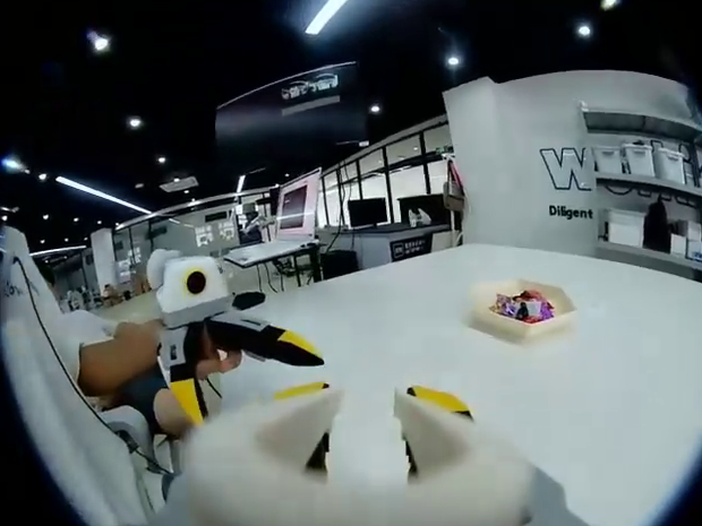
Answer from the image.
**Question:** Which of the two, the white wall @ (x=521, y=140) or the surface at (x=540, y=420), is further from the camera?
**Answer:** The white wall @ (x=521, y=140)

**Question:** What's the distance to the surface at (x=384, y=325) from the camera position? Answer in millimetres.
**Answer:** 406 mm

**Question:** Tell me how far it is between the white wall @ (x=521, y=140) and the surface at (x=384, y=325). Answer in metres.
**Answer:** 2.715 m

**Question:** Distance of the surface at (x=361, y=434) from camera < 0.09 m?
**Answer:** No

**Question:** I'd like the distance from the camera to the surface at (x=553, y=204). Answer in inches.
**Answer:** 69.5 in

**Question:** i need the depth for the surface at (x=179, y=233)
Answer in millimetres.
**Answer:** 4609 mm

